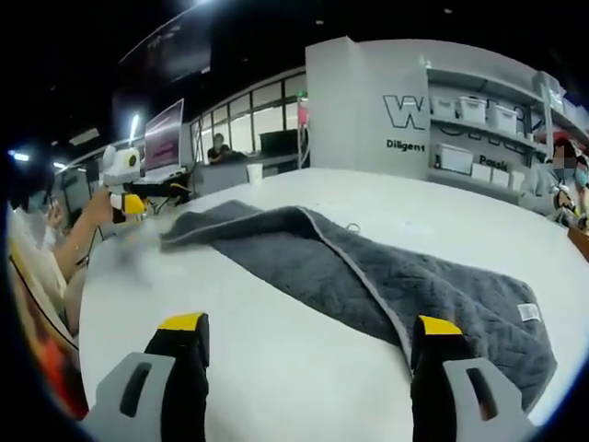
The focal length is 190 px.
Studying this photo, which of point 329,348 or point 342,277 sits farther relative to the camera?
point 342,277

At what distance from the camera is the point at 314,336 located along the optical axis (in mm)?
164

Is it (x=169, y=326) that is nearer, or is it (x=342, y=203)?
(x=169, y=326)

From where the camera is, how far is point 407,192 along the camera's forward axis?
605 millimetres

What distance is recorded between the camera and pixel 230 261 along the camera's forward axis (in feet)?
0.938

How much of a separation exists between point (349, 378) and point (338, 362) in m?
0.018

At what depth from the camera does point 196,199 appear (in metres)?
0.683

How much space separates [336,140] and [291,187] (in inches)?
86.75

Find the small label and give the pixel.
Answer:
(525, 314)

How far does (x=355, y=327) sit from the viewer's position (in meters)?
0.168

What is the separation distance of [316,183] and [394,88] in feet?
7.408

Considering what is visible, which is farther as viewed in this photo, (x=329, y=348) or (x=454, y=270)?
(x=454, y=270)

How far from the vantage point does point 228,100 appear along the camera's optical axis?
393.1 centimetres

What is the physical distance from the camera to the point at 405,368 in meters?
0.118

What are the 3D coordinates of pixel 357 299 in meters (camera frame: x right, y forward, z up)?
(0.055, 0.193, -0.074)

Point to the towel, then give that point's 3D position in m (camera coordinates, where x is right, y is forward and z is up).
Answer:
[369, 272], at (0.077, 0.221, -0.051)

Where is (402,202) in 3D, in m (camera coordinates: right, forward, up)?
(0.282, 0.513, 0.080)

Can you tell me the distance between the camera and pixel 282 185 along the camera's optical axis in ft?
2.469

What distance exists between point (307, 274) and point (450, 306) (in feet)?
0.562
